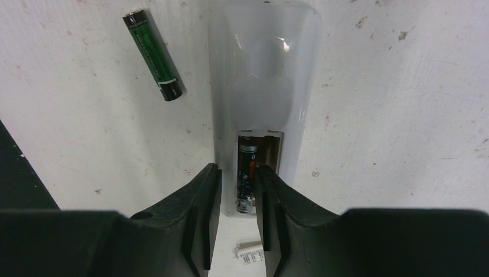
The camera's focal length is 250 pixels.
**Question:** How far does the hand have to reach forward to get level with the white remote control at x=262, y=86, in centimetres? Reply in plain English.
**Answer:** The remaining forward travel before the fingers are even with the white remote control at x=262, y=86 is 0.9 centimeters.

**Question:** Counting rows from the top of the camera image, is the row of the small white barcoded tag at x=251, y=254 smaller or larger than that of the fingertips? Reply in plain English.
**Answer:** The row number is larger for the small white barcoded tag at x=251, y=254.

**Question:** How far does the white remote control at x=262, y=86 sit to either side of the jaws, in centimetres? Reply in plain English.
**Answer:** The left/right gap between the gripper fingers and the white remote control at x=262, y=86 measures 1.2 centimeters to the right.

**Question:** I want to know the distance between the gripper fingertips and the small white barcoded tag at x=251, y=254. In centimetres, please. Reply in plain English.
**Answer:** The distance separating the small white barcoded tag at x=251, y=254 from the fingertips is 10.7 centimeters.

